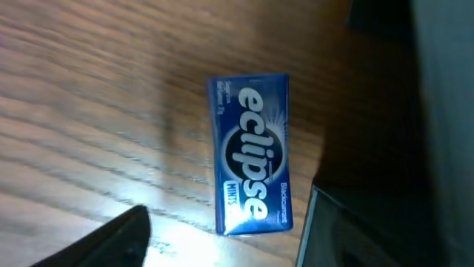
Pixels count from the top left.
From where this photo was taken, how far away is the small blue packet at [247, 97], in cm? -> 10.9
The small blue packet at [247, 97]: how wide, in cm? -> 3.4
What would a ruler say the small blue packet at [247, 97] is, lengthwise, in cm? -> 7.4
